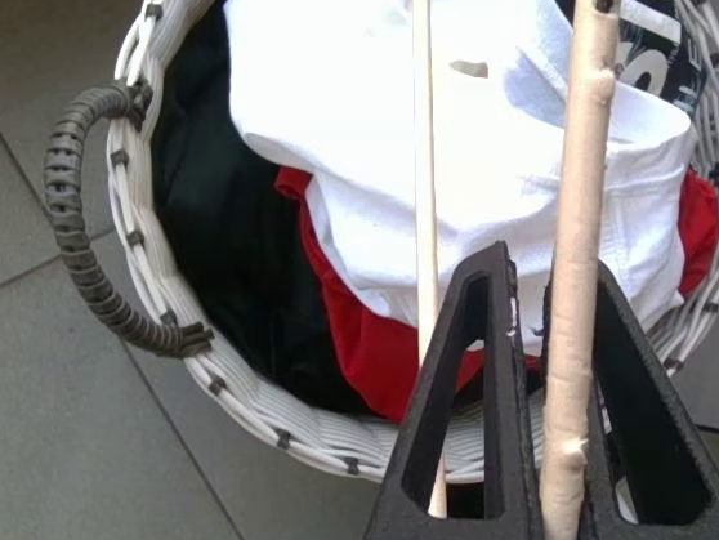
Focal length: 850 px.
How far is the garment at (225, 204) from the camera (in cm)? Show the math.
Real span ~ 19.0 cm
Edges: (172, 62), (298, 396)
Span in pixels = sqrt((298 - 172)**2 + (396 - 62)**2) = 357 px
Distance = focal length * real span / span in pixels = 850 * 19.0 / 357 = 45.2 cm
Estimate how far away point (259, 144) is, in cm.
38.2
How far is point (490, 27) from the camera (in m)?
0.354
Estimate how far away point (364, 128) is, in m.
0.362
